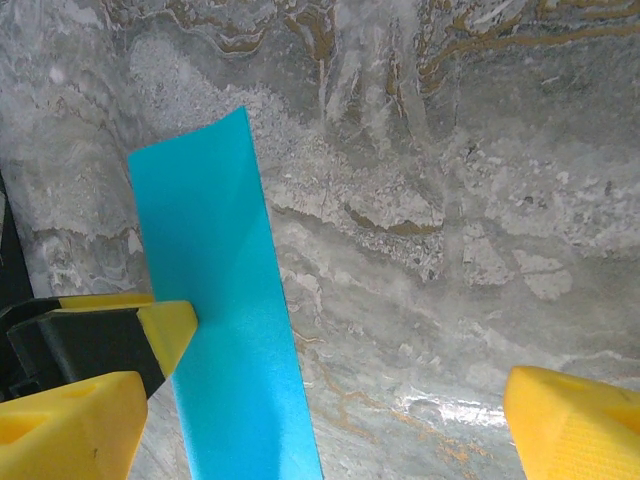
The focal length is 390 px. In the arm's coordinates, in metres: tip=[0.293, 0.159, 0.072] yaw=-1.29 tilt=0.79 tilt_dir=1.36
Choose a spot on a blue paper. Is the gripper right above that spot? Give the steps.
Blue paper: pixel (210, 252)
Where the gripper would land: (432, 328)
Gap right in the image ≈ -0.128 m
Gap up in the image ≈ 0.018 m
Image right, in the arm's axes = (cos(yaw), sin(yaw)) = (cos(-1.29), sin(-1.29)) = (0.277, -0.961)
Image up, in the arm's axes = (-sin(yaw), cos(yaw)) = (0.961, 0.277)
Move = gap right × image right + gap up × image up = -0.128 × (0.277, -0.961) + 0.018 × (0.961, 0.277) = (-0.018, 0.128) m
New position = tip + move = (0.293, 0.159) + (-0.018, 0.128) = (0.275, 0.287) m
Distance to move = √((-0.018)² + 0.128²) = 0.129 m
Lined up (within 0.02 m)? 0.129 ≥ 0.02, so no
